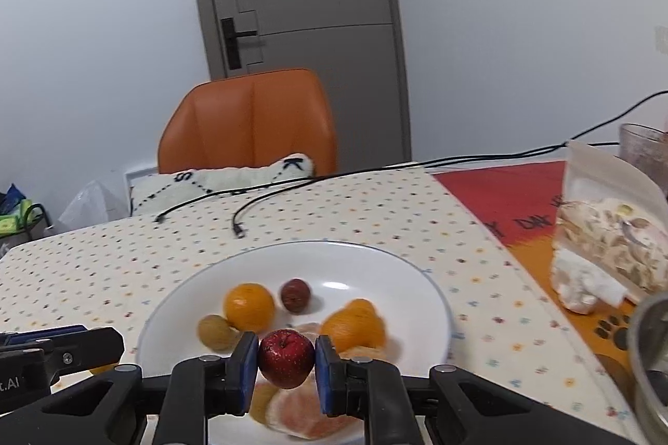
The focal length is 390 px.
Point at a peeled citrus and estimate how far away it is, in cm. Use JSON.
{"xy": [304, 418], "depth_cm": 19.2}
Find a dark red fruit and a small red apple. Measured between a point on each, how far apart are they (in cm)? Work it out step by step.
Dark red fruit: pixel (295, 294), depth ≈ 29.9 cm
Small red apple: pixel (286, 358), depth ≈ 12.5 cm
Offset in the image plane ≈ 0.5 cm
Depth offset = 29.9 - 12.5 = 17.4 cm
Total distance = √(offset in the image plane² + depth offset²) = √(0.5² + 17.4²) = 17.4 cm
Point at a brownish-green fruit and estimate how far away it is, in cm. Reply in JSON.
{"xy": [216, 333], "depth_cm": 27.3}
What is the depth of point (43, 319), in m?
0.360
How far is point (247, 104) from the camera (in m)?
0.951
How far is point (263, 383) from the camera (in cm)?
22.2
